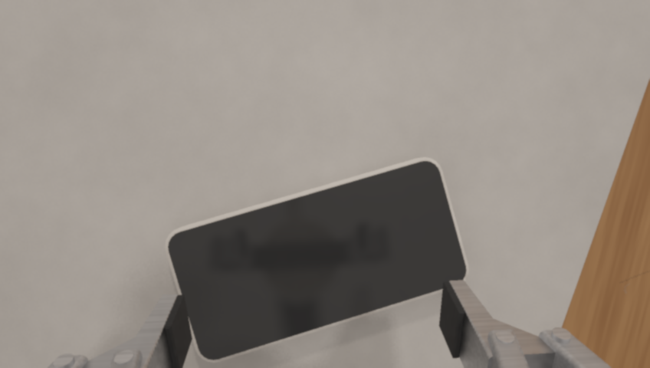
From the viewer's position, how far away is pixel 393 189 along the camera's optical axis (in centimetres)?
22.5

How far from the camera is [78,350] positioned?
223 mm

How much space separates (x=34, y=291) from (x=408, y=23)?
24.2 cm

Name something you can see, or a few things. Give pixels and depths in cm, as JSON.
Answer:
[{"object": "phone", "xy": [316, 258], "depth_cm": 22.3}]

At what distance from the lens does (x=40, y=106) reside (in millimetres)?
219

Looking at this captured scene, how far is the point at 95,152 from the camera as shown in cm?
22.1

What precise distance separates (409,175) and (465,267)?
0.06m

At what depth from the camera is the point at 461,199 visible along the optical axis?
0.24 m

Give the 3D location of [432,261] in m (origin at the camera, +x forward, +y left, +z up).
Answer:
(0.227, -0.057, -0.041)

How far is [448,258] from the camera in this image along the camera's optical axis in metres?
0.23

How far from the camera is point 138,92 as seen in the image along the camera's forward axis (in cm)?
22.2

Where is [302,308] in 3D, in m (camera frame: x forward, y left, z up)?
(0.223, 0.012, -0.065)

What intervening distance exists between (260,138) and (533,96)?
0.15 m

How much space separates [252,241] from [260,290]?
0.03 meters

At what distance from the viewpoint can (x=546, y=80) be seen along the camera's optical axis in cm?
23.8

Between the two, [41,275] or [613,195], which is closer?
[41,275]

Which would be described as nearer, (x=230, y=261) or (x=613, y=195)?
(x=230, y=261)
